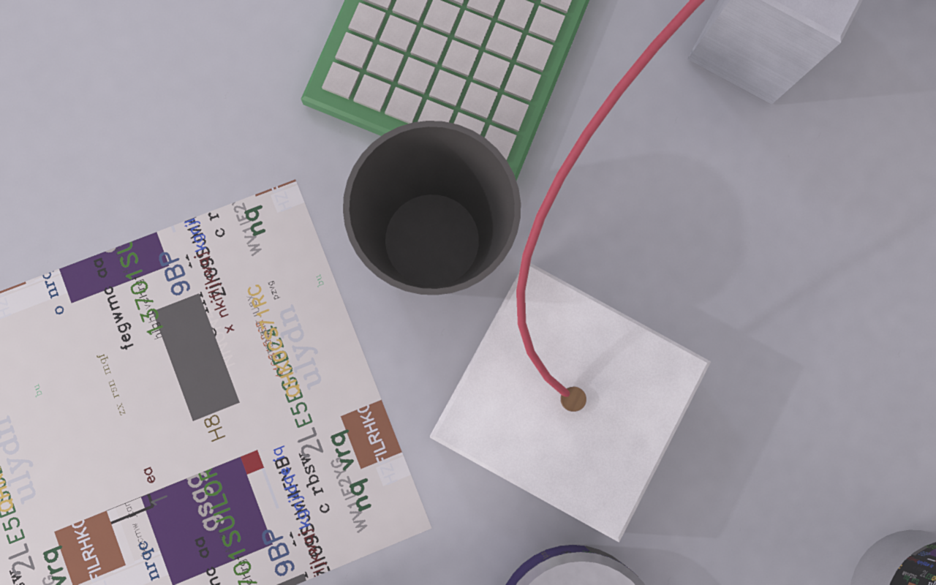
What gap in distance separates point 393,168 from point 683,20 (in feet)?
0.566

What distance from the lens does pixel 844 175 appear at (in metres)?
0.541

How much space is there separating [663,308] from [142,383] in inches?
11.57

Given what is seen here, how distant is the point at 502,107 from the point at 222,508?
0.270 m

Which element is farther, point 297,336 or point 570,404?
point 297,336

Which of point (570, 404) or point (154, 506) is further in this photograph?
point (154, 506)

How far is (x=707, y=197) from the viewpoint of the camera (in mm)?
536

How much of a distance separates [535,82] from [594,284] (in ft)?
0.389

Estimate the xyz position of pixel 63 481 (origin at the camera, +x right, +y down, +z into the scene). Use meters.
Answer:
(-0.220, 0.103, 0.502)

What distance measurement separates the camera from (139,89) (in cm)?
53.1

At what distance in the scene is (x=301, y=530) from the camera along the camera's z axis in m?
0.503

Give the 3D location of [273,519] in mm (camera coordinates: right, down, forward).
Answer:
(-106, 124, 504)

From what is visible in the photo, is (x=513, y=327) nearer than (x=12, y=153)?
Yes

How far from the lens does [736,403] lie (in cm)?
52.2

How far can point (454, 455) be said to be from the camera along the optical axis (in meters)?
0.512

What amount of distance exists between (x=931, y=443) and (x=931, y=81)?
0.699 ft

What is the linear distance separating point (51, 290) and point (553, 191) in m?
0.298

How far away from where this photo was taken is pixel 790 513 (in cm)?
51.5

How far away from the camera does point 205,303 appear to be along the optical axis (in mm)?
517

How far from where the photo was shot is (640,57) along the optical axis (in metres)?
0.364

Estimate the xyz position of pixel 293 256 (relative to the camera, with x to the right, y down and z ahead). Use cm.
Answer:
(-9.8, -2.0, 52.2)
